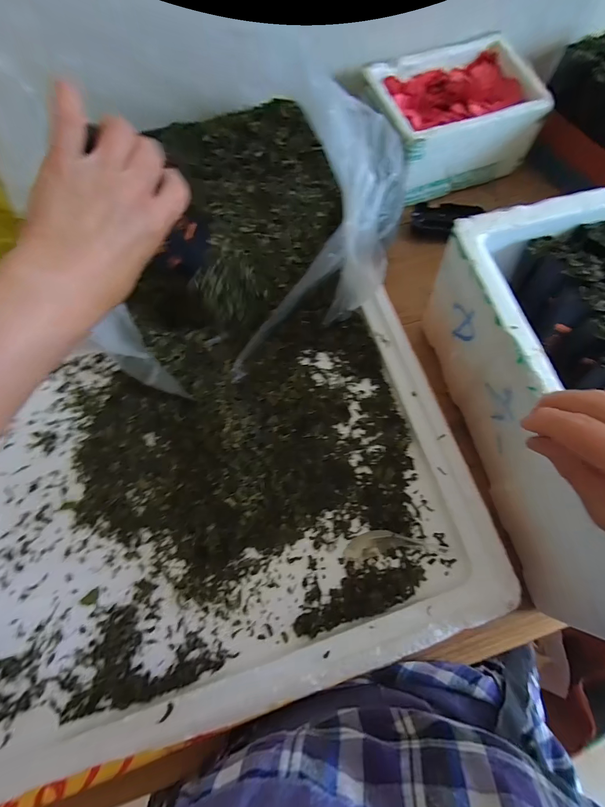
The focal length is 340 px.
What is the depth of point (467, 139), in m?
0.478
